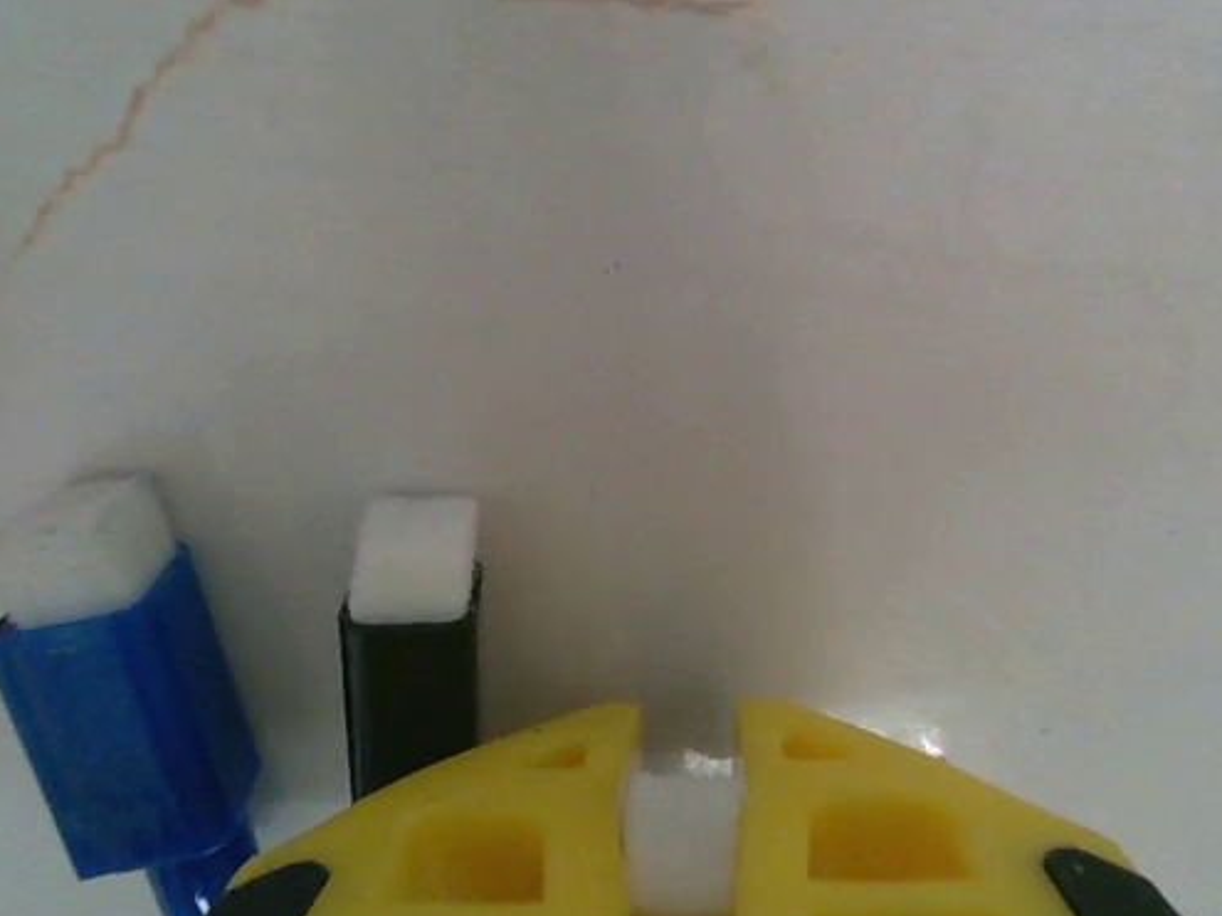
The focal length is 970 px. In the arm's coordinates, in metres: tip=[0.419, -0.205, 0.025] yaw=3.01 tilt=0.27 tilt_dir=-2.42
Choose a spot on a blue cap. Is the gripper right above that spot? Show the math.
Blue cap: pixel (114, 702)
Spot straight below the gripper: (681, 737)
Gap right in the picture ≈ -0.046 m
Gap up in the picture ≈ 0.017 m
Picture right, in the arm's axes = (cos(yaw), sin(yaw)) = (cos(3.01), sin(3.01)) = (-0.991, 0.131)
Picture up, in the arm's axes = (-sin(yaw), cos(yaw)) = (-0.131, -0.991)
Move = gap right · picture right + gap up · picture up = -0.046 · (-0.991, 0.131) + 0.017 · (-0.131, -0.991) = (0.043, -0.023) m
New position = tip + move = (0.419, -0.205) + (0.043, -0.023) = (0.462, -0.228) m
Length of the move = √(0.043² + (-0.023)²) = 0.049 m
Lined up (within 0.02 m)? 0.049 ≥ 0.02, so no
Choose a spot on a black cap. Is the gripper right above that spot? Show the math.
Black cap: pixel (411, 653)
Spot straight below the gripper: (681, 737)
Gap right in the picture ≈ -0.024 m
Gap up in the picture ≈ 0.019 m
Picture right, in the arm's axes = (cos(yaw), sin(yaw)) = (cos(3.01), sin(3.01)) = (-0.991, 0.131)
Picture up, in the arm's axes = (-sin(yaw), cos(yaw)) = (-0.131, -0.991)
Move = gap right · picture right + gap up · picture up = -0.024 · (-0.991, 0.131) + 0.019 · (-0.131, -0.991) = (0.021, -0.022) m
New position = tip + move = (0.419, -0.205) + (0.021, -0.022) = (0.440, -0.227) m
Length of the move = √(0.021² + (-0.022)²) = 0.030 m
Lined up (within 0.02 m)? 0.030 ≥ 0.02, so no
